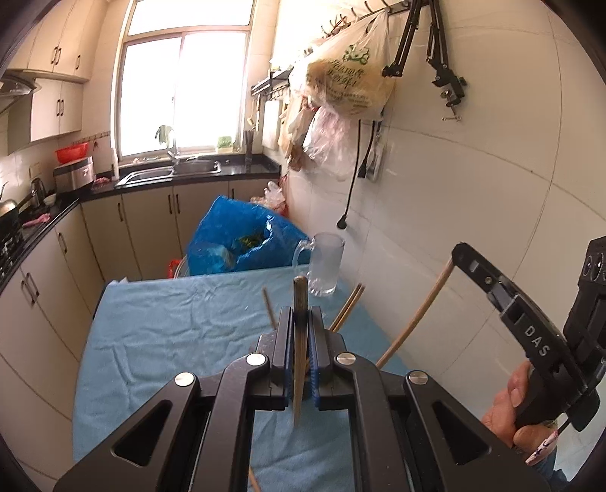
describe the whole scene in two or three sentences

A kitchen with pale cabinets, dark countertops and a sink under a bright window, with plastic bags hanging from a rail on the tiled right wall. A cloth-covered table in front holds a clear mug, a big blue bag and some thin wooden sticks. Black gripper jaws hold an upright stick in the foreground, and a hand at the right holds another black gripper device marked DAS.

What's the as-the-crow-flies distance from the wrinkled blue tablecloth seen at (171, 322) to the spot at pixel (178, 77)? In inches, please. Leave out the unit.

77.1

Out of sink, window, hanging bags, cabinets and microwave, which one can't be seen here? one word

microwave

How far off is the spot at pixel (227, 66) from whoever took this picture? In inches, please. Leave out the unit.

55.7

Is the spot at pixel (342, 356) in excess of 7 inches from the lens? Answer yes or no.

no

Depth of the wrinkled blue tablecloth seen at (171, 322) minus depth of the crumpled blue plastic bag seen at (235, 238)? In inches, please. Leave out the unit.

-17.3

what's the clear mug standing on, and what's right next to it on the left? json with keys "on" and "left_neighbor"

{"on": "blue tablecloth", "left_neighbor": "blue plastic bag"}

